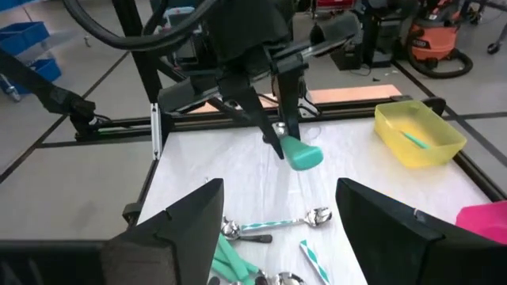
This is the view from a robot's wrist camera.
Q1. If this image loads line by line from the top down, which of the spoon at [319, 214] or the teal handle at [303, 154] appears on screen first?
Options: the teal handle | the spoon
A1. the teal handle

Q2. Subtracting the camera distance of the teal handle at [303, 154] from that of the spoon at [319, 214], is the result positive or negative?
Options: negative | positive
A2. positive

